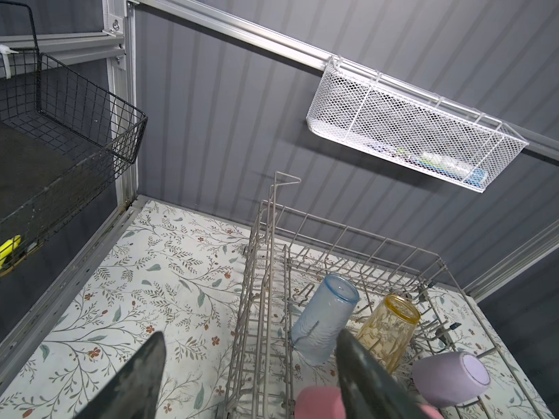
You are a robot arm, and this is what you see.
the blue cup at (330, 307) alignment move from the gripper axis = right by 14.0 cm, then down by 24.0 cm
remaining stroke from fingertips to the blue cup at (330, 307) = 23.0 cm
